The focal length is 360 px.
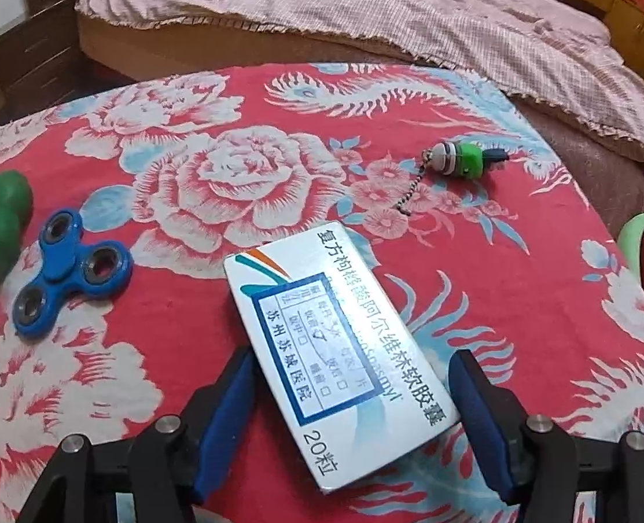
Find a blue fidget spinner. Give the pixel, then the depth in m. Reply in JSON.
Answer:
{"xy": [70, 273], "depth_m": 0.136}

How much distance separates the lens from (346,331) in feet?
0.37

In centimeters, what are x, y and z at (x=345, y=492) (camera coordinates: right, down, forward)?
(0.6, 7.9, 10.3)

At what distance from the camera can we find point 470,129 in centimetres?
22.7

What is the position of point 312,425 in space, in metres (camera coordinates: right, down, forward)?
(-0.004, 0.047, 0.095)

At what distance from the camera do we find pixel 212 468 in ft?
0.23

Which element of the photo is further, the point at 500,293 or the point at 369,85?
the point at 369,85

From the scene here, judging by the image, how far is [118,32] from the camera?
823 mm

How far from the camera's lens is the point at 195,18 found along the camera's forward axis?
66.8cm

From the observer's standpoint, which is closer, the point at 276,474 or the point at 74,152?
the point at 276,474

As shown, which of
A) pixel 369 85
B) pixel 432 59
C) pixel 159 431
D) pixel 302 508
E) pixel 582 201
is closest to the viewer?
pixel 159 431

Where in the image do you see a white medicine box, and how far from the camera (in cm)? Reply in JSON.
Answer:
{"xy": [339, 360], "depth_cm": 10.7}

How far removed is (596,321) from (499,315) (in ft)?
0.21

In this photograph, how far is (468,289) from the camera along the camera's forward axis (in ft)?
0.50

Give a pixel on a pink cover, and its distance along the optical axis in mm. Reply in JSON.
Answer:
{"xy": [362, 7], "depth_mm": 562}

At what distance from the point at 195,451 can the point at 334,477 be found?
40 millimetres

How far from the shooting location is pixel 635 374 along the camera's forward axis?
124mm

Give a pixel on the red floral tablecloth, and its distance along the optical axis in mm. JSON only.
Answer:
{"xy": [223, 157], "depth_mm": 192}

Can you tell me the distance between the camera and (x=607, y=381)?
0.405 feet

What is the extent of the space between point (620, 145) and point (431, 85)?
0.42 meters

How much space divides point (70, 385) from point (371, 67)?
30.3 cm
